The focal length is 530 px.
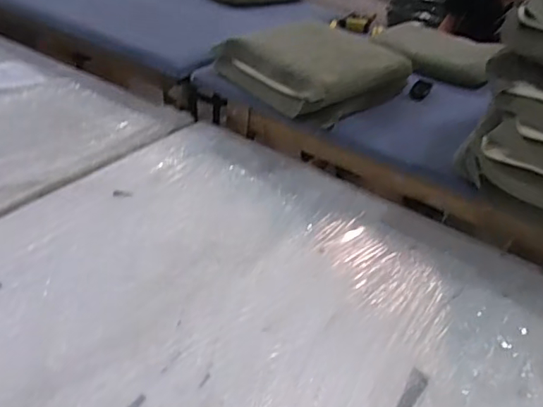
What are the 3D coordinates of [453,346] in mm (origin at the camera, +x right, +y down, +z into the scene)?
(351, 275, 1027)

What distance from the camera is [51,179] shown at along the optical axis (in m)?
1.335

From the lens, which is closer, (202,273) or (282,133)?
(202,273)

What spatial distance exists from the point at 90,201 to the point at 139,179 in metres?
0.144

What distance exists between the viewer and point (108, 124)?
1.580 m

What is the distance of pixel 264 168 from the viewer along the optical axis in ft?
4.827

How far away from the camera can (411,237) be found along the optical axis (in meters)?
1.330

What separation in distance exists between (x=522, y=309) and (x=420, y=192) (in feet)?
1.363

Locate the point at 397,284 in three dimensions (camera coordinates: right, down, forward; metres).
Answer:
(0.274, 0.178, 1.163)

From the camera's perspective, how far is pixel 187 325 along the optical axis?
1.004 meters

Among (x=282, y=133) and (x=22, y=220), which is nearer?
(x=22, y=220)

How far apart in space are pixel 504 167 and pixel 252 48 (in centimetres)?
76.6

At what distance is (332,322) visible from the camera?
41.99 inches

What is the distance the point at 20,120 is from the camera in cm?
154.8

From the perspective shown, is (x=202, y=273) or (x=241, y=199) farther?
(x=241, y=199)

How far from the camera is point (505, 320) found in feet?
3.608

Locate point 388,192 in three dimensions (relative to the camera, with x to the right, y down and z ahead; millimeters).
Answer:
(328, -31, 1497)

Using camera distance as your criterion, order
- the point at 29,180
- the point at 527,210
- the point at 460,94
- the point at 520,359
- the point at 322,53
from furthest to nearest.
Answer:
the point at 460,94 > the point at 322,53 > the point at 29,180 > the point at 527,210 > the point at 520,359

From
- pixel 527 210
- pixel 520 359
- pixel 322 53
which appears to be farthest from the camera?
pixel 322 53

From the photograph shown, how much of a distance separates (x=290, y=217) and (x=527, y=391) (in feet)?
2.052

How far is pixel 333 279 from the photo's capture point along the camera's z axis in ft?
3.805

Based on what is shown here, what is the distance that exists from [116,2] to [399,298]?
2140mm

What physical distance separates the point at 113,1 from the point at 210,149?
1.487 metres
